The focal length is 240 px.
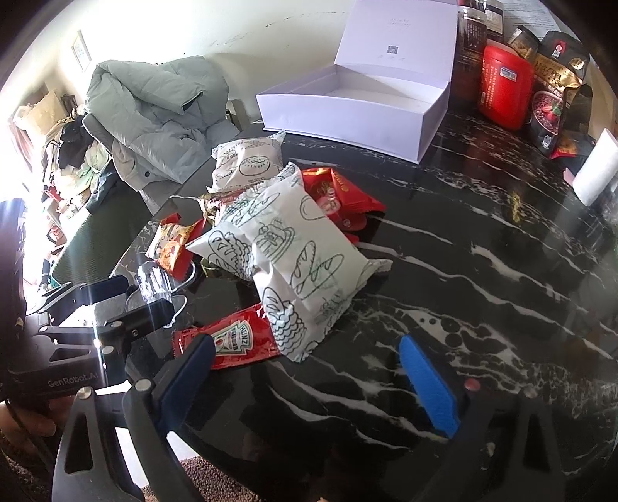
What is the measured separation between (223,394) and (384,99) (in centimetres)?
46.0

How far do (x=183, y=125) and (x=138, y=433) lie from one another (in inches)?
33.52

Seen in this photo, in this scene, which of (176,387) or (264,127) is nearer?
(176,387)

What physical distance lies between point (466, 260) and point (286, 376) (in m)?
0.151

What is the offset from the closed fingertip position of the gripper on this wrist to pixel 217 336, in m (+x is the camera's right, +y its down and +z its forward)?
(-0.060, 0.009, 0.016)

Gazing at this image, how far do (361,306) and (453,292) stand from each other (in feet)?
0.218

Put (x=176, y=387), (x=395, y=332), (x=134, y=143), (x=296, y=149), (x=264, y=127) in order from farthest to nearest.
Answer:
1. (x=134, y=143)
2. (x=264, y=127)
3. (x=296, y=149)
4. (x=395, y=332)
5. (x=176, y=387)

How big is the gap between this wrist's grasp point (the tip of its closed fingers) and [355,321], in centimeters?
3.3

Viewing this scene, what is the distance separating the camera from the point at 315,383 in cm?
12.7

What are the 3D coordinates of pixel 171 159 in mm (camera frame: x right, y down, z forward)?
(-389, -311, 550)

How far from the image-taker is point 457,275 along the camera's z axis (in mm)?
146

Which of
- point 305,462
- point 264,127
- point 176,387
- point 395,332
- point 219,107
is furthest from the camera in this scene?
point 219,107

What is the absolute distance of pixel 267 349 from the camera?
0.138m

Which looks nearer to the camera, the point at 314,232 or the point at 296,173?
the point at 314,232

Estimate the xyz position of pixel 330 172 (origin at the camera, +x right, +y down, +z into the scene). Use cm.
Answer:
(1.7, -6.8, 15.9)

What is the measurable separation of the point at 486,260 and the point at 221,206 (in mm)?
202

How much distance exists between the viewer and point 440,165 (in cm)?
21.1

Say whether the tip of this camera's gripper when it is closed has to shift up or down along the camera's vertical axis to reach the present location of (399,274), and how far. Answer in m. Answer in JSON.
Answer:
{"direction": "up", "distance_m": 0.032}

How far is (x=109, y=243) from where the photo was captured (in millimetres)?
690

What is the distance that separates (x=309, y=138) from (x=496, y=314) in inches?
10.84

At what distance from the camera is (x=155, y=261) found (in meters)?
0.177

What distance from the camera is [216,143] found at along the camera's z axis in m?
0.735

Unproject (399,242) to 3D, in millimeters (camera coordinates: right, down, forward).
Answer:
(69, -19, 169)

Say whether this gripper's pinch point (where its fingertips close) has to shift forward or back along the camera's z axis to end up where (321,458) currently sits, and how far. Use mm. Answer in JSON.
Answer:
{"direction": "back", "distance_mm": 27}

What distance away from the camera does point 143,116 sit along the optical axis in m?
0.485

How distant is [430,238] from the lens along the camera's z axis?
166mm

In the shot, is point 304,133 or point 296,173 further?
point 304,133
